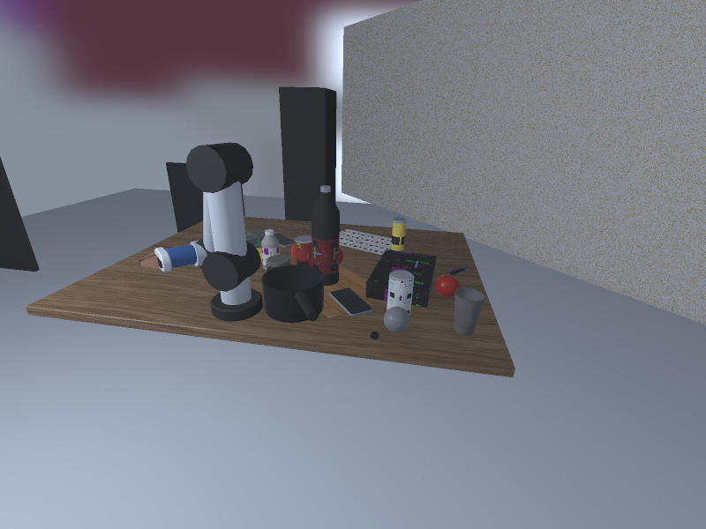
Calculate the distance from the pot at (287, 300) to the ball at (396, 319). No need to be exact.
28 centimetres
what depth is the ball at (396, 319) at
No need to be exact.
87 centimetres
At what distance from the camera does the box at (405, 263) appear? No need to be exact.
120 centimetres
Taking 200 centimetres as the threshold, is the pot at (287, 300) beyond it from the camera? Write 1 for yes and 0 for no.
0
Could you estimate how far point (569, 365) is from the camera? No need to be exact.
202 centimetres
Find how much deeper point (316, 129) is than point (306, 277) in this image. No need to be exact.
121 centimetres
